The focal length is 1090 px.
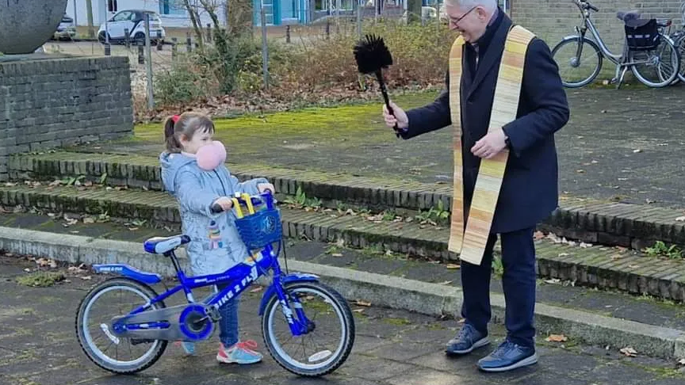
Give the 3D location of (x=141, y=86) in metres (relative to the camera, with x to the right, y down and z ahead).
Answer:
(-3.29, -1.73, 17.78)

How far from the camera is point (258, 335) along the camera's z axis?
5.95 meters

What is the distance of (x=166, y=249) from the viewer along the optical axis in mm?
5220

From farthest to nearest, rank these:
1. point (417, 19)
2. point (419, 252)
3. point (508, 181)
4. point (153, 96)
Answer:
1. point (417, 19)
2. point (153, 96)
3. point (419, 252)
4. point (508, 181)

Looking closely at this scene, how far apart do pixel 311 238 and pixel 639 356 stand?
288 centimetres

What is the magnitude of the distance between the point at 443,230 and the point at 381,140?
12.9 ft

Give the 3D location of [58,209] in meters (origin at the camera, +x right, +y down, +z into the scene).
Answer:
(-2.40, 0.14, 9.19)

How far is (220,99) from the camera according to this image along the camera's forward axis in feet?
55.1

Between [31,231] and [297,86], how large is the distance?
32.4 ft

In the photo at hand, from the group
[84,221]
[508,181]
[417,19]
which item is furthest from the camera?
[417,19]

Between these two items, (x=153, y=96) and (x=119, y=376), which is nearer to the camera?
(x=119, y=376)

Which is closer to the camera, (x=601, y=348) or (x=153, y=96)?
(x=601, y=348)

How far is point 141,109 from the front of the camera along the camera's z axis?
53.3 ft

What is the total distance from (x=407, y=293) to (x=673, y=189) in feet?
8.61

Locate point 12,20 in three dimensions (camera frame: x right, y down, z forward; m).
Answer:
(-3.10, -1.62, 10.16)

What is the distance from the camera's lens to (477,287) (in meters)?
5.45

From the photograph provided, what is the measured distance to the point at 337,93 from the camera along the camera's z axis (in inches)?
682

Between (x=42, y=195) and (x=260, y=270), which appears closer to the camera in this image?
(x=260, y=270)

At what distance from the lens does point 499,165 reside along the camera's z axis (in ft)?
16.6

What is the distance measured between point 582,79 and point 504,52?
39.0ft

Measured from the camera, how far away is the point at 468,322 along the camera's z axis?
217 inches

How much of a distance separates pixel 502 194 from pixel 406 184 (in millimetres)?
2957

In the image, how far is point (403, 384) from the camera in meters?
5.06
